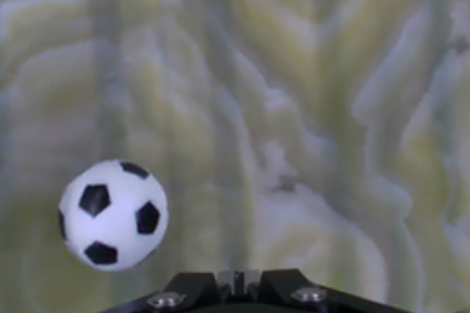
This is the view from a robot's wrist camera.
**If the image were rotated a full 360 degrees, which side would the ball be on, left or right?**
left

**If a spotlight crossed the photo starting at the left edge, would it light the ball before or after lighting the centre?**
before

